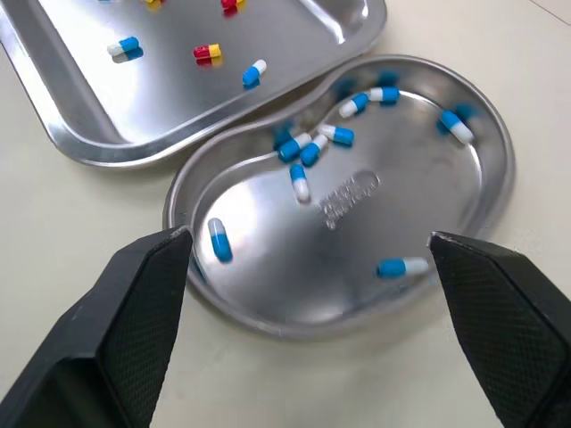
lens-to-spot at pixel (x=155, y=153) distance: 17 centimeters
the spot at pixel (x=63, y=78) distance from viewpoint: 21 centimeters
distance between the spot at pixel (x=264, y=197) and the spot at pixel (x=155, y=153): 6 centimeters
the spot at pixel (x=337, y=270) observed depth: 17 centimeters
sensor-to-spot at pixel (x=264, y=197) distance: 18 centimeters
